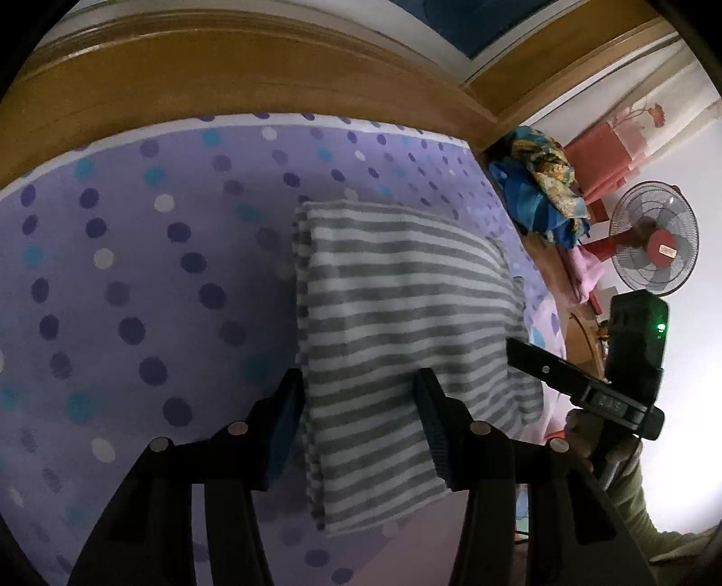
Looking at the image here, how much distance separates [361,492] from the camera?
91 millimetres

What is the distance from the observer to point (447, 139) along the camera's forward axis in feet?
1.086

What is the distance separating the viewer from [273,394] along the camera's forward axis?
0.354 feet

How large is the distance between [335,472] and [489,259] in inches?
6.17

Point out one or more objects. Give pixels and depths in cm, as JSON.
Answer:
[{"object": "dotted purple bedspread", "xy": [135, 280], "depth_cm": 8.4}]

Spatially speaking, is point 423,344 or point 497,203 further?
point 497,203

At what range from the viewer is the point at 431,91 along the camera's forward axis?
0.222 meters

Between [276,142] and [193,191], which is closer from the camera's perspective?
[193,191]

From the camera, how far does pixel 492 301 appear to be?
16.3 centimetres

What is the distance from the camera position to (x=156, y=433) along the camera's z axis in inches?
2.87

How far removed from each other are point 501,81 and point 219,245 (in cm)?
54.0

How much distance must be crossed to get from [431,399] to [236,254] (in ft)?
0.333

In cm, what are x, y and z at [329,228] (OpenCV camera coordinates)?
(-1.3, -3.1, 11.5)

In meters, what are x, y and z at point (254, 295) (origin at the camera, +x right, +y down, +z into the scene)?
(-0.046, -0.003, 0.116)

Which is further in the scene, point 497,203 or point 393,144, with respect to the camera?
point 497,203

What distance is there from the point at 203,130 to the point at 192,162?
0.028m

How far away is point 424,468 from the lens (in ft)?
0.352

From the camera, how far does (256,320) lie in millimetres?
114
